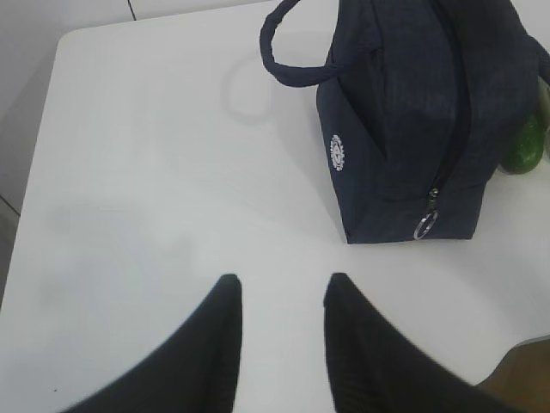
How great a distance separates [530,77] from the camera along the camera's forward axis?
0.285 m

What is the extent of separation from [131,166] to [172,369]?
444mm

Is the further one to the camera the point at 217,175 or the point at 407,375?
the point at 217,175

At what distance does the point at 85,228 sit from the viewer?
1.446ft

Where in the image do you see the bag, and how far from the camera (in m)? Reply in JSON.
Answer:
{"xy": [412, 113], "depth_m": 0.284}

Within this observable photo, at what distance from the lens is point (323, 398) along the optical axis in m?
0.336

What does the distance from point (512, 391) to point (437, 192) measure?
16.6 cm

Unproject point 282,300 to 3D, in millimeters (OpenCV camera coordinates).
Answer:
(6, 98, 384)

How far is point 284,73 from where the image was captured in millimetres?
331

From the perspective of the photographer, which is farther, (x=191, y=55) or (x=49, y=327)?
(x=191, y=55)

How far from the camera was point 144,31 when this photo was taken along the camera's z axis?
0.640 meters

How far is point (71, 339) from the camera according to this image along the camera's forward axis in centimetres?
37.4

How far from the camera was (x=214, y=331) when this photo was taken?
86 millimetres

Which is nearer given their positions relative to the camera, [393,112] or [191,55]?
[393,112]

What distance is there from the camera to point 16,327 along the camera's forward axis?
1.258 feet

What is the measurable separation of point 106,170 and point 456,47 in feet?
1.243

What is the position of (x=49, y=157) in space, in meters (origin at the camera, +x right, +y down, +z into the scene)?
(-0.265, -0.040, 0.501)

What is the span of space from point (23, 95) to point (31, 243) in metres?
0.398
